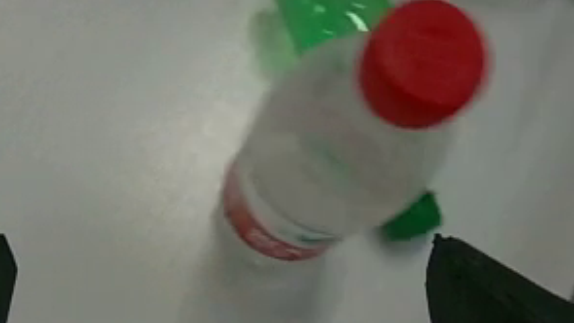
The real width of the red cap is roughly 3.3 cm.
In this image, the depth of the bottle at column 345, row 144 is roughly 23.2 cm.
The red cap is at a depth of 19.0 cm.
